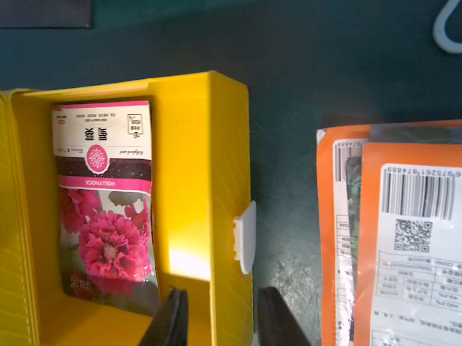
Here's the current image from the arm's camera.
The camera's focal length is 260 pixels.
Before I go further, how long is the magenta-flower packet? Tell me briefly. The overall length of the magenta-flower packet works out to 16.6 cm.
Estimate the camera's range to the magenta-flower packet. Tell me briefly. Along the camera's viewing axis, the magenta-flower packet is 21.3 cm out.
